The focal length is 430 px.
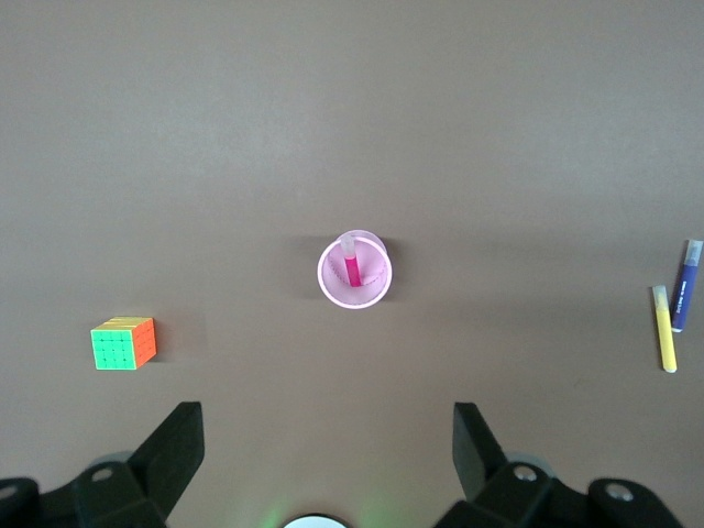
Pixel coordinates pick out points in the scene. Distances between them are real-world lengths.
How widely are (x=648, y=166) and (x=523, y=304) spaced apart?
245 mm

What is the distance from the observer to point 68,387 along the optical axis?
682 millimetres

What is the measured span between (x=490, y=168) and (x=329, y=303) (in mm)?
293

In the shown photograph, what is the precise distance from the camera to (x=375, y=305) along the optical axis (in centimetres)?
62.3

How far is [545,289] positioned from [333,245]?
12.40 inches

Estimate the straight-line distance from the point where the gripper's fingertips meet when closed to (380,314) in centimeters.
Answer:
46.4

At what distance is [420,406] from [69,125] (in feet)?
2.148

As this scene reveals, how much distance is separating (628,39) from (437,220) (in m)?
0.328

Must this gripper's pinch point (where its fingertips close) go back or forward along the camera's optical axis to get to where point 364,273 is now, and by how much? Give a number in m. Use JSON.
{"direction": "forward", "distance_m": 0.425}

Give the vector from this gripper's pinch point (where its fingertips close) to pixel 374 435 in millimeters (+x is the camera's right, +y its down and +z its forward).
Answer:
(40, 198, 500)

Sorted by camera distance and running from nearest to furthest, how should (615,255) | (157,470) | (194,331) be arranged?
(157,470), (615,255), (194,331)

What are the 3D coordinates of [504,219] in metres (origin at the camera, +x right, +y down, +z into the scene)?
(0.206, -0.068, 0.589)

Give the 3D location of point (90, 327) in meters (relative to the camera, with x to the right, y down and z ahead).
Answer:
(-0.412, 0.091, 0.659)

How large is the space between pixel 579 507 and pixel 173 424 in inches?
4.50

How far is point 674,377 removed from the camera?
61.8 centimetres

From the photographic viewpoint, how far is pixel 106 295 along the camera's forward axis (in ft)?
2.122

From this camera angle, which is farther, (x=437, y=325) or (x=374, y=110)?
(x=437, y=325)

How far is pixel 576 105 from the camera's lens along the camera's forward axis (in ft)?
1.820

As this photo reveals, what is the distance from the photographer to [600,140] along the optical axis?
561 mm

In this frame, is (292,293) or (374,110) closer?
(374,110)

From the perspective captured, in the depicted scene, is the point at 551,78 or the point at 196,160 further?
the point at 196,160

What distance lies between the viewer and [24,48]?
0.583 m

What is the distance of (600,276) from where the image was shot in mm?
596

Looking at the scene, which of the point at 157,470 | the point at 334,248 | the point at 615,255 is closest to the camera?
the point at 157,470

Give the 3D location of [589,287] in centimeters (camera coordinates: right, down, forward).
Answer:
(33.1, 2.7, 60.0)

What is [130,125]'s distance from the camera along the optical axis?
0.595 meters

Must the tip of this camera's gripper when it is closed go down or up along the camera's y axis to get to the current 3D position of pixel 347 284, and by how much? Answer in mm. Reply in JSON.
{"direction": "up", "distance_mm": 41}
